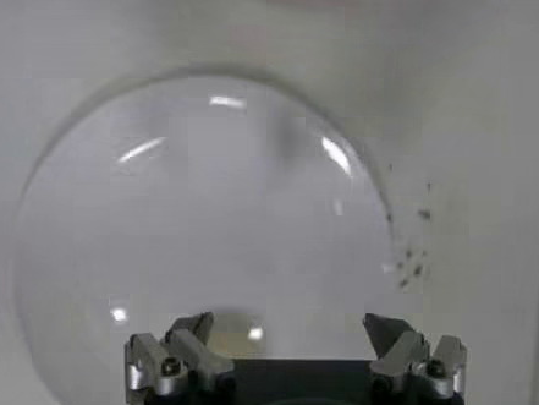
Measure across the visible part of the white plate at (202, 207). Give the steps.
Real span ≈ 31.4 cm
Opposite edges: (18, 309), (371, 180)
Span in the image = √((371 − 18)² + (309 − 180)²) = 376 px
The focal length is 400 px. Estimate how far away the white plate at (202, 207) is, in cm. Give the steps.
Depth = focal length × real span ÷ span in the image = 400 × 31.4 ÷ 376 = 33.4 cm
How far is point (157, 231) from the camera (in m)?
0.344
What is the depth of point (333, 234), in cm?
37.3
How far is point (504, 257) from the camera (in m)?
0.420
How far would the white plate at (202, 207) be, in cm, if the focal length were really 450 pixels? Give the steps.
Depth = focal length × real span ÷ span in the image = 450 × 31.4 ÷ 376 = 37.6 cm
